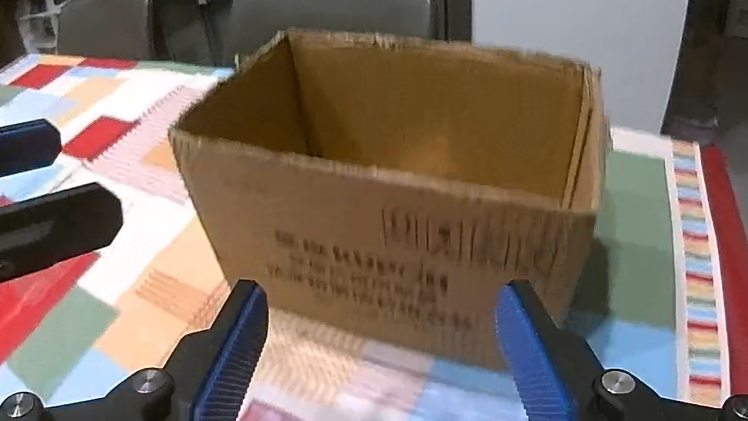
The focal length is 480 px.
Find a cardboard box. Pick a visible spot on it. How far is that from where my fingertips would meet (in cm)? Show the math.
Where the fingertips would meet: at (385, 290), depth ≈ 12.9 cm
Cardboard box: at (381, 180), depth ≈ 20.7 cm
Ahead = object depth − fingertip depth = 20.7 − 12.9 = 7.8 cm
Right of the fingertips ≈ -0.1 cm
Down from the fingertips ≈ -2.7 cm
Distance = √(ahead² + right² + down²) = √(7.8² + (-0.1)² + (-2.7)²) = 8.3 cm
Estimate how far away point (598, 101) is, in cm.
24.9
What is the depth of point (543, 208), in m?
0.183
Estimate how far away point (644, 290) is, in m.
0.313
